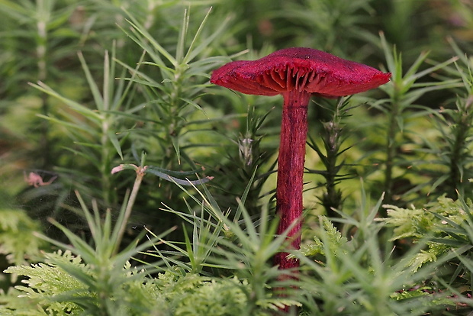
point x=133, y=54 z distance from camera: 18.1 cm
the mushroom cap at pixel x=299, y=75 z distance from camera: 12.9 cm
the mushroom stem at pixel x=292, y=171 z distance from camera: 13.9 cm
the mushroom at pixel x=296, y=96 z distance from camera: 14.0 cm
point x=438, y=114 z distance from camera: 15.1 cm
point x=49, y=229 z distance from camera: 14.9 cm
